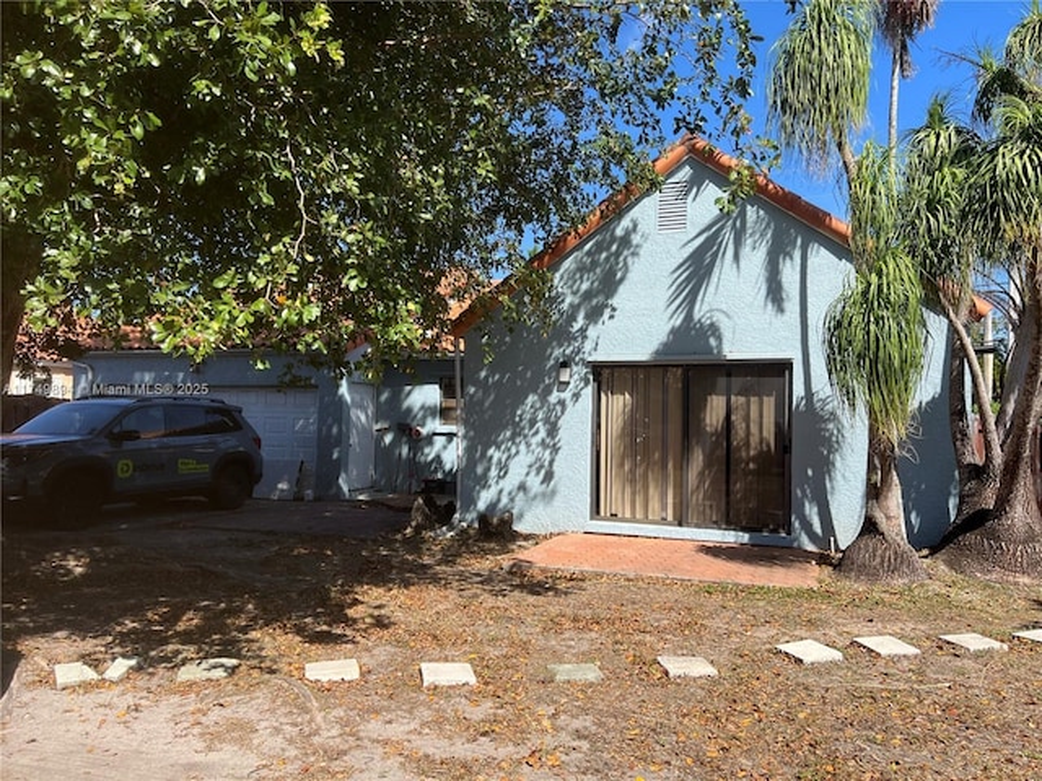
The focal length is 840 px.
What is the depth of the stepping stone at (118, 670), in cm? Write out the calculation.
Opposite edges: (105, 680), (135, 656)
True size ≈ 25.2 cm
Size in the image = √((135 − 105)² + (680 − 656)²) = 38 px
Distance from the camera = focal length × true size / size in the image = 840 × 25.2 / 38 = 557.1 cm
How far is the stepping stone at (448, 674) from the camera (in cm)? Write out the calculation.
Opposite edges: (420, 675), (475, 672)
True size ≈ 35.0 cm
Size in the image = √((475 − 420)² + (675 − 672)²) = 55 px
Distance from the camera = focal length × true size / size in the image = 840 × 35.0 / 55 = 534.5 cm
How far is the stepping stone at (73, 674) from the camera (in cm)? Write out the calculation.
Opposite edges: (54, 680), (98, 675)
True size ≈ 28.2 cm
Size in the image = √((98 − 54)² + (680 − 675)²) = 44 px
Distance from the camera = focal length × true size / size in the image = 840 × 28.2 / 44 = 538.4 cm
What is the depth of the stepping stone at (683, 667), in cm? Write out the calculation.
Opposite edges: (661, 667), (715, 667)
True size ≈ 35.3 cm
Size in the image = 715 − 661 = 54 px
Distance from the camera = focal length × true size / size in the image = 840 × 35.3 / 54 = 549.1 cm
